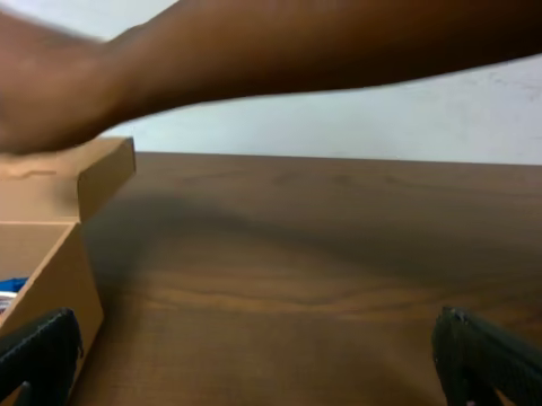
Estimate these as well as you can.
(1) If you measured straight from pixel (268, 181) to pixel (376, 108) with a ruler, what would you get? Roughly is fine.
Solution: 8 inches
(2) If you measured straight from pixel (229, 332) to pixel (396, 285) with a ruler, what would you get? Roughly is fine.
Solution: 7 inches
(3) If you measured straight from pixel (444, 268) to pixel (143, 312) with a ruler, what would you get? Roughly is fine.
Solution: 12 inches
